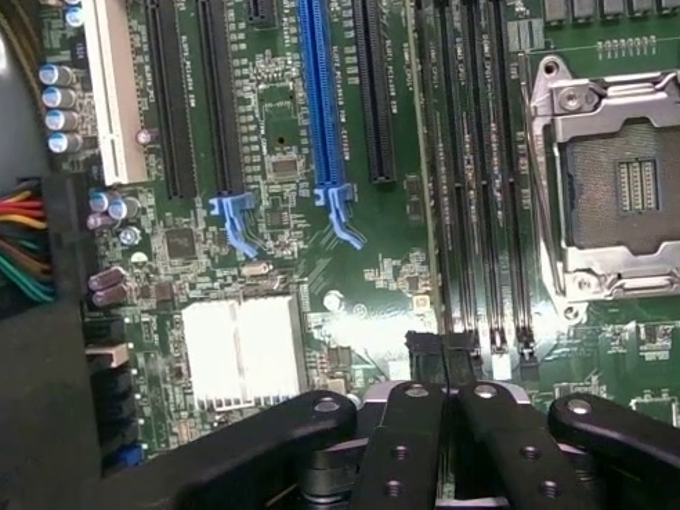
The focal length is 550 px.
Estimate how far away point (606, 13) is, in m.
0.198
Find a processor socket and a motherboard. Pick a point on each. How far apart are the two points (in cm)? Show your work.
Processor socket: at (644, 205), depth: about 20.4 cm
Motherboard: at (416, 89), depth: about 19.1 cm
Offset across the image: about 9.5 cm
Depth offset = 20.4 - 19.1 = 1.3 cm
Distance = sqrt(offset across the image^2 + depth offset^2) = sqrt(9.5^2 + 1.3^2) = 9.6 cm
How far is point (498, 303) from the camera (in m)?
0.212
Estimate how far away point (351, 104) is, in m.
0.213
